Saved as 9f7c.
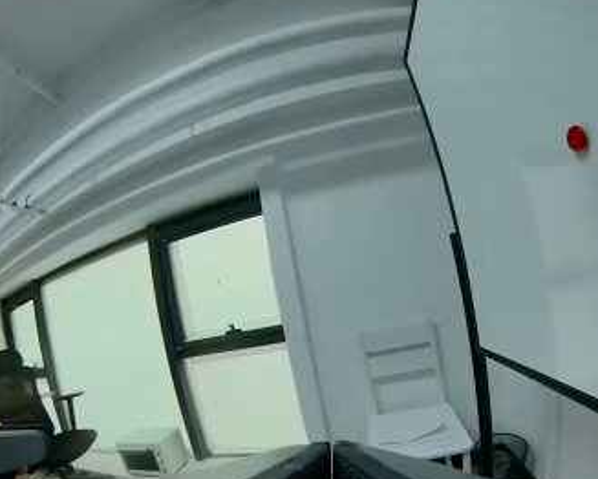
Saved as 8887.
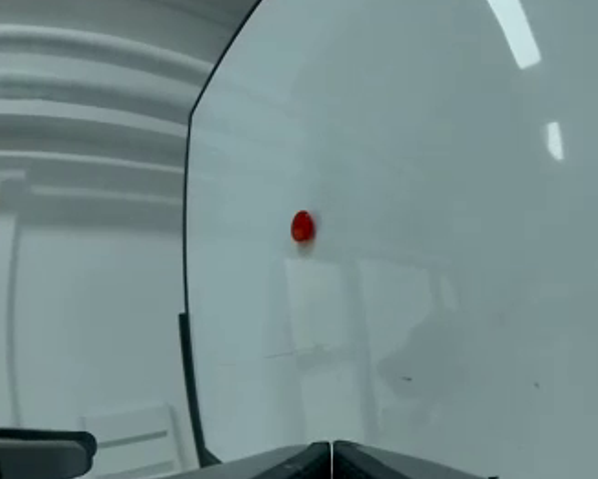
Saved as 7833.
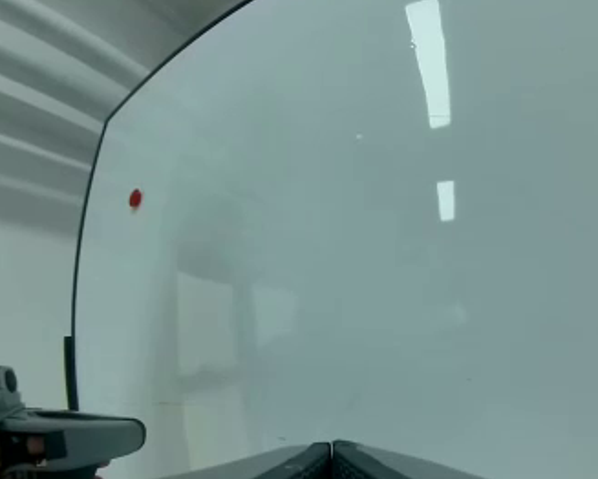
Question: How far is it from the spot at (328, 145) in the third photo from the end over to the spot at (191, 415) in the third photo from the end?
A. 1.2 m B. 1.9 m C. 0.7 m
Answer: B

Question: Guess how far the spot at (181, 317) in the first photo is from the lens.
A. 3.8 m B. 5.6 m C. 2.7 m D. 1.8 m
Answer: D

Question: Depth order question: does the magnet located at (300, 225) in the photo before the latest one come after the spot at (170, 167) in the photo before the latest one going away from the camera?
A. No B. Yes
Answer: A

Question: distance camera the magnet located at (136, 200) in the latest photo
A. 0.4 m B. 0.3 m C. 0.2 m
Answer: A

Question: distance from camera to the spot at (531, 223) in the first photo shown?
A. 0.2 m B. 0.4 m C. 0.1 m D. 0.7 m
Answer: B

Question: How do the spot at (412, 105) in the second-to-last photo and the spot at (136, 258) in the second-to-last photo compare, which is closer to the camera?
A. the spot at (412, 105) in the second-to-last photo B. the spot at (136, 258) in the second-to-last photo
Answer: A

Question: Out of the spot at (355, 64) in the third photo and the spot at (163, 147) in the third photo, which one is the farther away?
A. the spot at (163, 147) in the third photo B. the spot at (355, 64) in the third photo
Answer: A

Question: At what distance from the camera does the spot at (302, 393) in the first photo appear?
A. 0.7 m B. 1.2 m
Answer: B

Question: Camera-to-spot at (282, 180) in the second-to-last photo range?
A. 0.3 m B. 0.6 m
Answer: A

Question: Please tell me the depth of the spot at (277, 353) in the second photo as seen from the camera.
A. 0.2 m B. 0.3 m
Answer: B

